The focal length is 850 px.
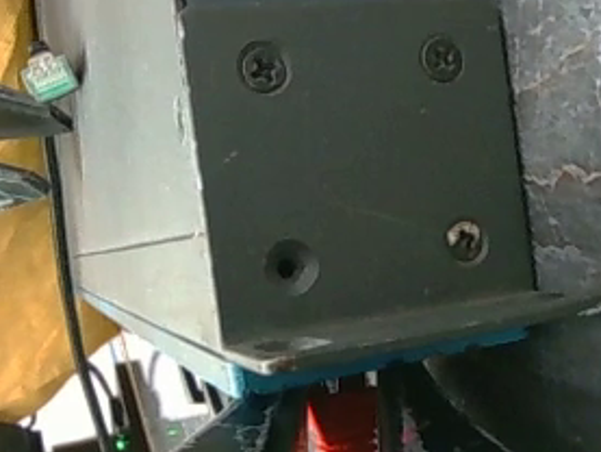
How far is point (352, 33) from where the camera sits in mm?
107

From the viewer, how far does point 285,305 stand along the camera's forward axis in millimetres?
103

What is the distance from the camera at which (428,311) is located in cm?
10.6

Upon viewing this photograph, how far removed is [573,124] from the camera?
0.10 metres

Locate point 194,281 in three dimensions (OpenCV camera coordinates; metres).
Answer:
(-0.014, 0.007, 0.113)

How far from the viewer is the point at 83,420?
27.26 inches

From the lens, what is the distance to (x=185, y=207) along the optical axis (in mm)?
113

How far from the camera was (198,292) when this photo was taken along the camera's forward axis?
0.11 metres

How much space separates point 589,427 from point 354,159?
46mm

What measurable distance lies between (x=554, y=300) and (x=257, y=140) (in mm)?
41

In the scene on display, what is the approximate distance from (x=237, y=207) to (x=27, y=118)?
0.745 feet

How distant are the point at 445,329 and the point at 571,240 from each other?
0.85 inches

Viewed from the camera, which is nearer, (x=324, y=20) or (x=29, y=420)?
(x=324, y=20)

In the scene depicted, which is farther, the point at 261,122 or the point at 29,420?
the point at 29,420

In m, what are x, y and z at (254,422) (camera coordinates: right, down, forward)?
(-0.005, 0.024, 0.102)

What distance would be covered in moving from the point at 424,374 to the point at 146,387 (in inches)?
21.98

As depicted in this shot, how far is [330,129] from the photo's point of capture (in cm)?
10.5

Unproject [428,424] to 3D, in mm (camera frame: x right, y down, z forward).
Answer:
(15, 24, 100)

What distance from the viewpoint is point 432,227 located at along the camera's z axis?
10.9 centimetres
